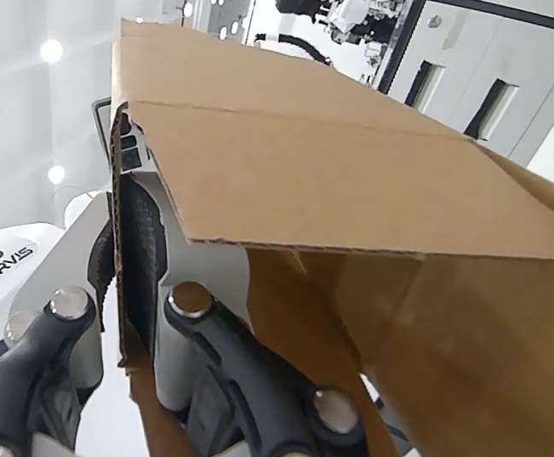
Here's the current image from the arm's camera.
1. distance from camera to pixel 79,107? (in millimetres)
4766 millimetres
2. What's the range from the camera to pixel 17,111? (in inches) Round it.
148 inches
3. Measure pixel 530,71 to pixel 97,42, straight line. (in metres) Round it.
5.18 metres
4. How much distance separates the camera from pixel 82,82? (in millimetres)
4682 millimetres
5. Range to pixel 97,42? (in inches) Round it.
186 inches
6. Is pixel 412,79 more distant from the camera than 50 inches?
No
